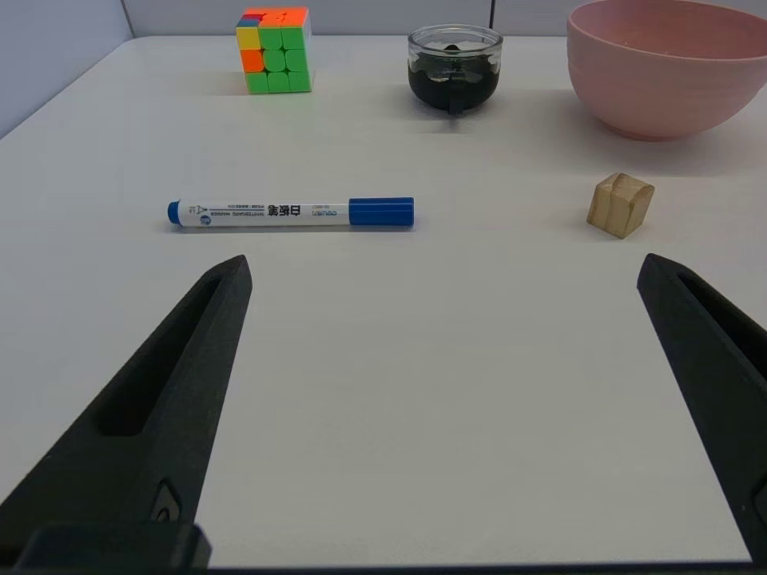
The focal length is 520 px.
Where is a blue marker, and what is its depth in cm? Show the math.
Pixel: (367, 210)
Edges: (168, 212), (413, 211)
Size in pixels = √((413 - 168)² + (212 - 211)²) = 245 px
Physical size ≈ 14.4 cm
Depth = focal length × physical size / size in pixels = 520 × 14.4 / 245 = 30.6 cm
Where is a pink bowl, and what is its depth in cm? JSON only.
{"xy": [673, 58], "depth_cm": 31.5}
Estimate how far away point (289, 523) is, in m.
0.176
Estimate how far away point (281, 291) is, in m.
0.265
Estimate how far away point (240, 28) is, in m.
0.421
